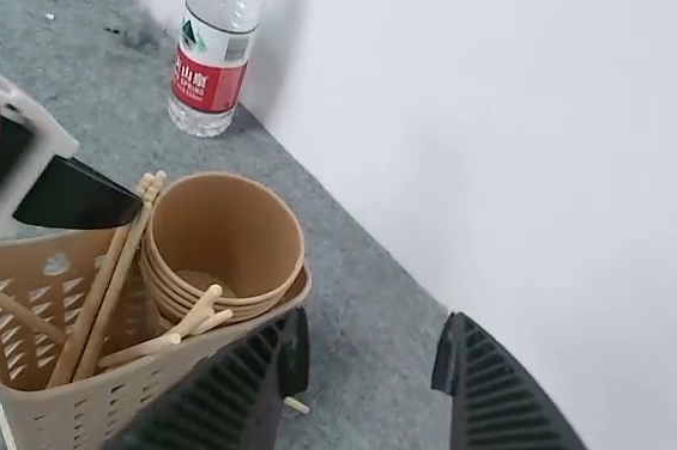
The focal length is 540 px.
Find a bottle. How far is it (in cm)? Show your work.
Position in the image: (213, 46)
Opposite edges: (181, 26), (253, 45)
Size in the image = √((253 - 181)² + (45 - 26)²) = 74 px
Actual size ≈ 6.0 cm
Depth = focal length · actual size / size in the image = 540 · 6.0 / 74 = 43.8 cm
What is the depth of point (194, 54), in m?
0.463
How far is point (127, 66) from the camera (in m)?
0.560
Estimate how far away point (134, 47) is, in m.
0.582
